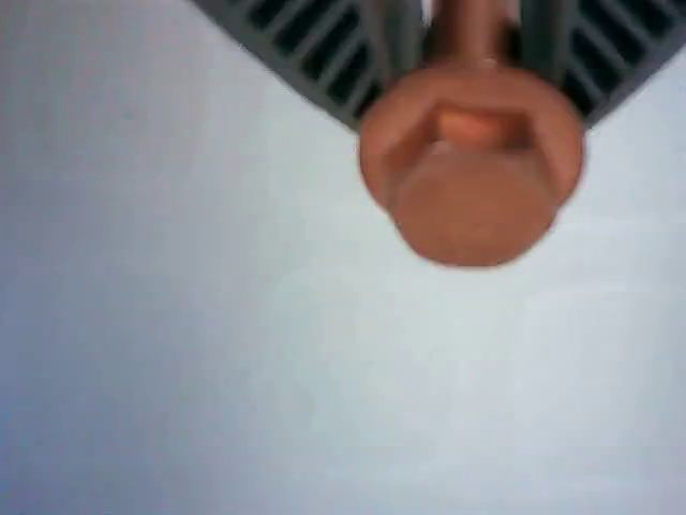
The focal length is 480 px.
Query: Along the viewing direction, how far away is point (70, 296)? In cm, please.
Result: 29.5 cm
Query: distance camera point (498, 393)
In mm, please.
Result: 285 mm
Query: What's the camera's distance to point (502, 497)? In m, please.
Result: 0.285 m
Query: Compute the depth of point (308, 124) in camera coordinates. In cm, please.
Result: 28.9 cm
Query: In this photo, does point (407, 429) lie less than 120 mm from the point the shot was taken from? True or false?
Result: false
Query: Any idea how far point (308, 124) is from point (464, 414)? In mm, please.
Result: 195 mm
